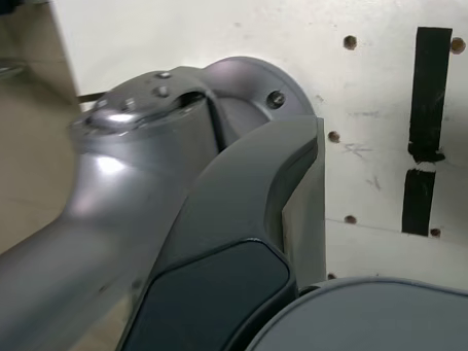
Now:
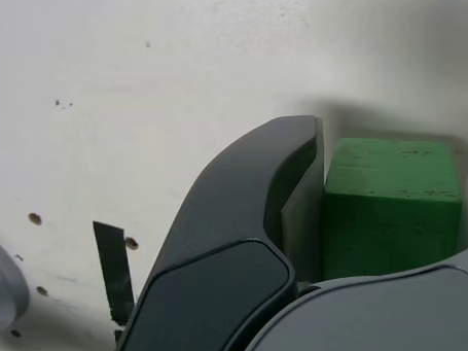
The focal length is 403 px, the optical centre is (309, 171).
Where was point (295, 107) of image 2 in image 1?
out of view
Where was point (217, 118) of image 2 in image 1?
out of view
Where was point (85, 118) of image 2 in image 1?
out of view
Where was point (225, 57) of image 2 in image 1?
out of view
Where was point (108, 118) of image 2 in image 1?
out of view
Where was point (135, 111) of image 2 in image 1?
out of view
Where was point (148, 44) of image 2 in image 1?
out of view
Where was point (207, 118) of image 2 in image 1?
out of view
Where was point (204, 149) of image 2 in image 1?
out of view
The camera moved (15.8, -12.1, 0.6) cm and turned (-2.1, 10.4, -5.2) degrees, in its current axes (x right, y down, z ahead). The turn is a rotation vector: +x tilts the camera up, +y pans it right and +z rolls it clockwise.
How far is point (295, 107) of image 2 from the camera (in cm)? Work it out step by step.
Match in image 1: out of view, so can't triangulate
Depth by eye ≈ 17.1 cm
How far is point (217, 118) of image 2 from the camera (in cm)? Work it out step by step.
Match in image 1: out of view, so can't triangulate
Depth by eye ≈ 18.3 cm
